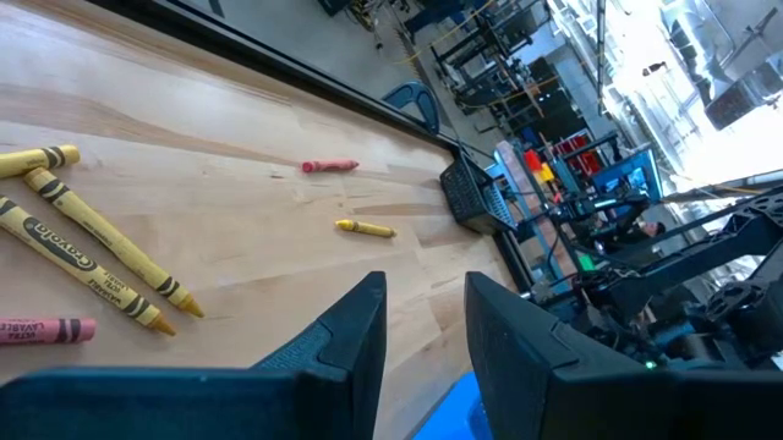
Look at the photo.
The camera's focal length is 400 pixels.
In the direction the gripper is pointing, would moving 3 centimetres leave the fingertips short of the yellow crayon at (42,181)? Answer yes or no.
yes
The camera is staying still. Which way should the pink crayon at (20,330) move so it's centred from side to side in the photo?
right
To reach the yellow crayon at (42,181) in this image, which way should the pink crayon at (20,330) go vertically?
up
